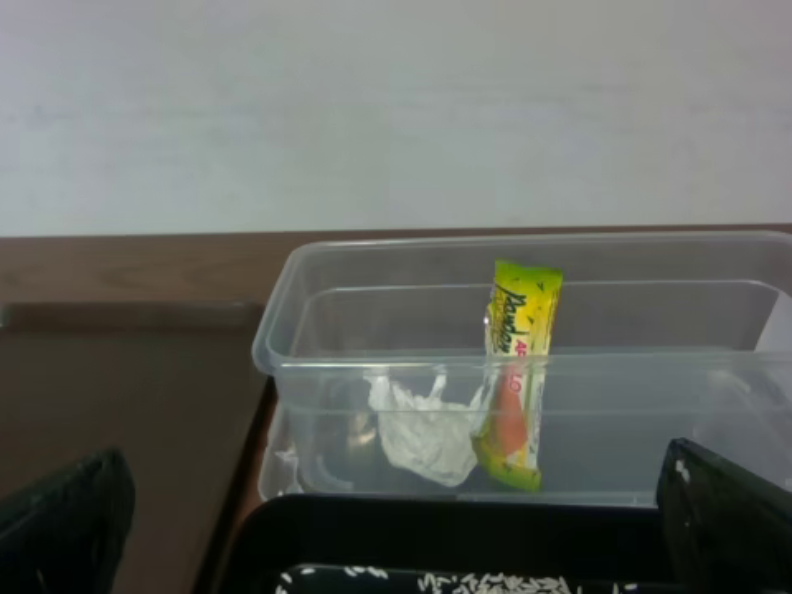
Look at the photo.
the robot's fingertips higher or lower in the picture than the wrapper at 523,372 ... lower
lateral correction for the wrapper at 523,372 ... right
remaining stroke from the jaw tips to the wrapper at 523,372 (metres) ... 0.131
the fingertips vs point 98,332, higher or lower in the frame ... lower
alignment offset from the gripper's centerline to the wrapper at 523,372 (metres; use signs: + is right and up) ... (0.061, -0.059)
